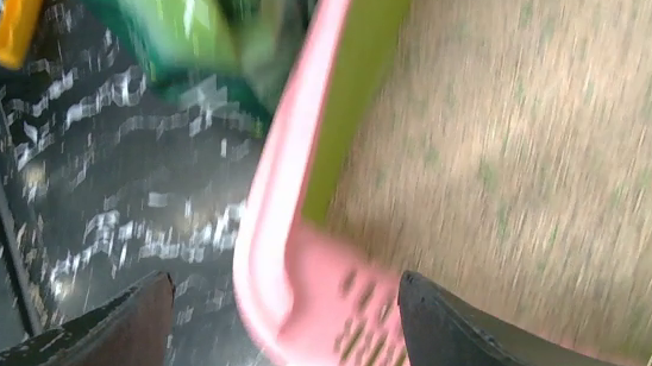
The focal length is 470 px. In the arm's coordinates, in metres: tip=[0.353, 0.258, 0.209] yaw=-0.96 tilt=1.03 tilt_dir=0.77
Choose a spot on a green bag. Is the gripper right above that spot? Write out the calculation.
Green bag: at (219, 5)
Where the gripper would land: (342, 286)
Error right in the picture ≈ -0.039 m
Error up in the picture ≈ 0.124 m
Picture right, in the arm's axes = (cos(yaw), sin(yaw)) = (cos(-0.96), sin(-0.96)) = (0.574, -0.819)
Picture up, in the arm's axes = (-sin(yaw), cos(yaw)) = (0.819, 0.574)
Move = error right · picture right + error up · picture up = -0.039 · (0.574, -0.819) + 0.124 · (0.819, 0.574) = (0.079, 0.103) m
Target = tip + move = (0.353, 0.258) + (0.079, 0.103) = (0.432, 0.361) m
Length of the move = √(0.079² + 0.103²) = 0.130 m
Lined up (within 0.02 m)? 0.130 ≥ 0.02, so no
